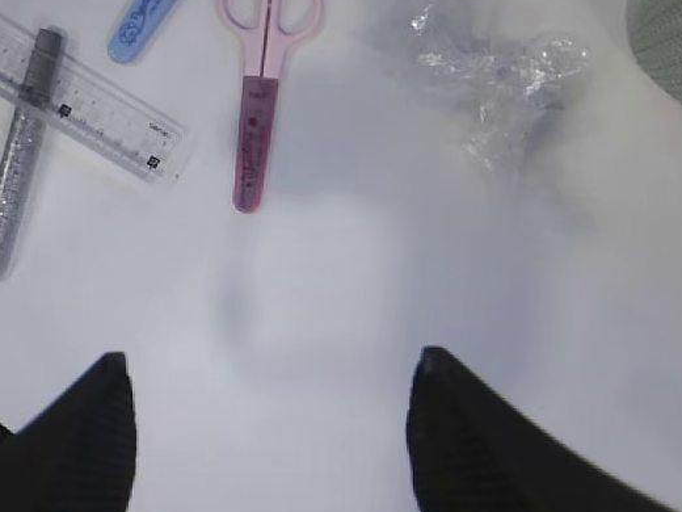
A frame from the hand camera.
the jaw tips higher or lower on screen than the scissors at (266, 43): lower
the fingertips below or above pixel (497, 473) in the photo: above
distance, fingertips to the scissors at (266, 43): 24 centimetres
